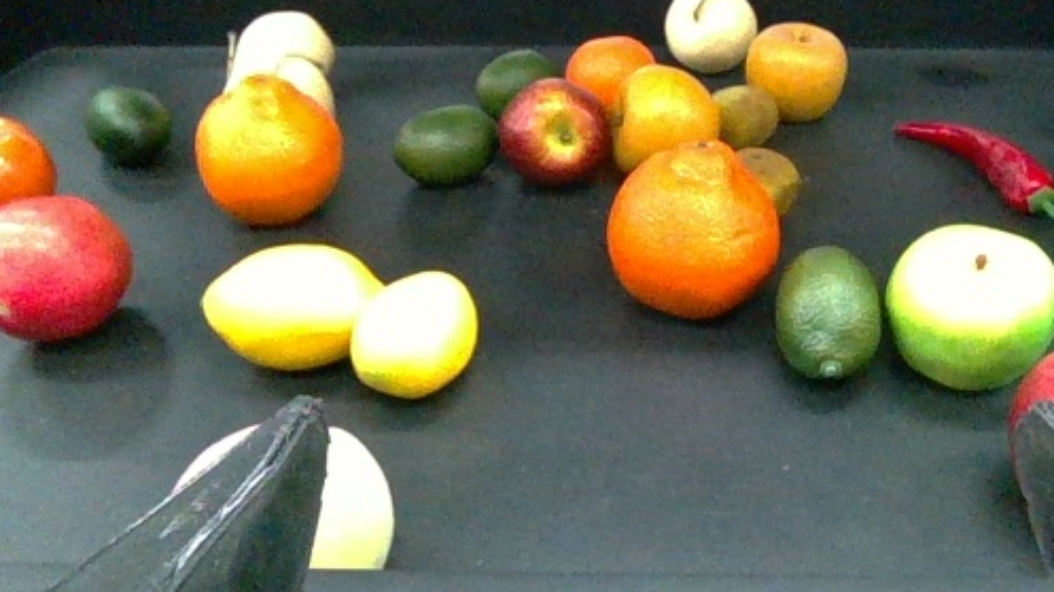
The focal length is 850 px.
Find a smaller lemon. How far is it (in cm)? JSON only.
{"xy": [416, 334], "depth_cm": 43.3}
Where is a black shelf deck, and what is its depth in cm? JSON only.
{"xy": [618, 455], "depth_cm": 41.8}
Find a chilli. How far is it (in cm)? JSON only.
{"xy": [989, 158], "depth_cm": 66.5}
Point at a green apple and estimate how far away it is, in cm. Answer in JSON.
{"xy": [972, 306], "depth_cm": 42.6}
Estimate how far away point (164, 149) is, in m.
0.710
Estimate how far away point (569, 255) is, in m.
0.578
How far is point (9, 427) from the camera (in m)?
0.431
